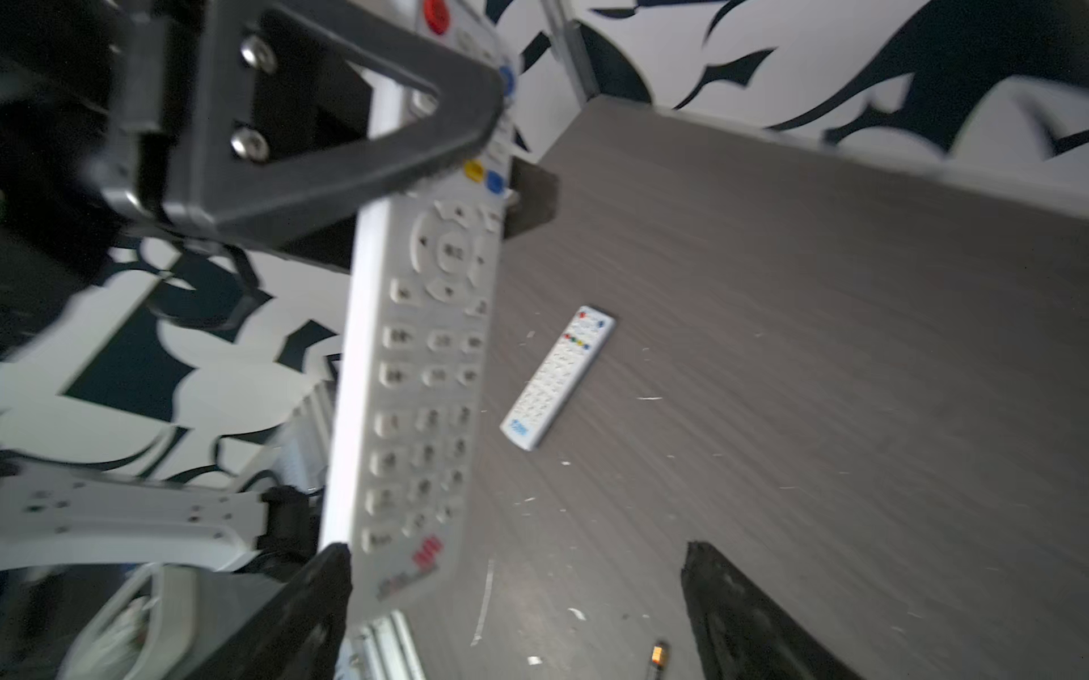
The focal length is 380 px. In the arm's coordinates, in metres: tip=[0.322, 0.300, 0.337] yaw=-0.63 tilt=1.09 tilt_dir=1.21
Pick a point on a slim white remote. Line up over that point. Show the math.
Slim white remote: at (576, 348)
Spot straight below the gripper: (684, 588)
Error right in the image: about -0.070 m
Error up in the image: about 0.240 m
Image right, in the arm's axes = (cos(yaw), sin(yaw)) = (cos(-0.63), sin(-0.63)) = (0.808, -0.589)
Image up, in the arm's axes = (-sin(yaw), cos(yaw)) = (0.589, 0.808)
Move = error right * image right + error up * image up = -0.070 * (0.808, -0.589) + 0.240 * (0.589, 0.808) = (0.085, 0.235) m
New position = tip + move = (0.322, 0.300) + (0.085, 0.235) = (0.407, 0.535) m
Distance to move = sqrt(0.085^2 + 0.235^2) = 0.250 m
Lined up before moving (within 0.02 m)? 0.250 >= 0.02, so no
